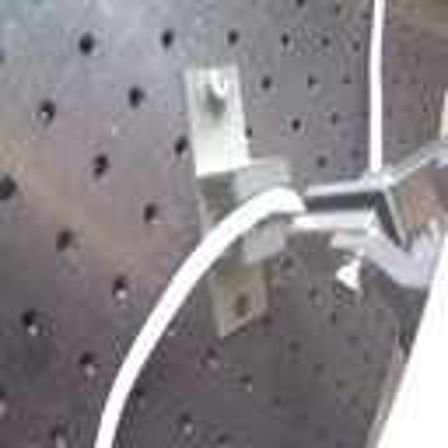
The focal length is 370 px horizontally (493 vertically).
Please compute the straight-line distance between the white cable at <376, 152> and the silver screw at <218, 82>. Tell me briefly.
Straight line: 12.2 centimeters.
